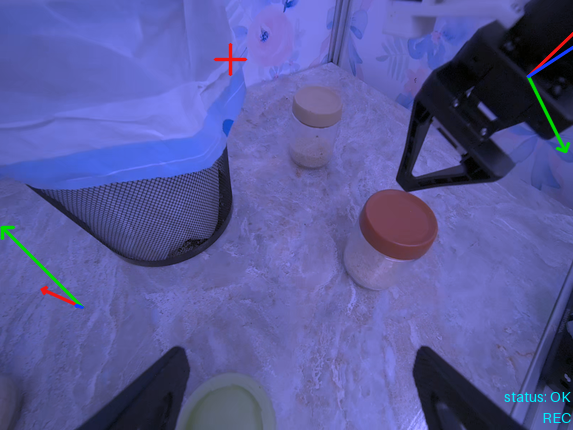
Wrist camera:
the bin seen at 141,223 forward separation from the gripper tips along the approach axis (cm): 17.0
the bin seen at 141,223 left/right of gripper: left
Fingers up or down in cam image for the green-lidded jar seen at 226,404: down
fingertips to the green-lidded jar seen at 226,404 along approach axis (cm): 4.9
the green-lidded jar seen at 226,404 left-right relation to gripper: left
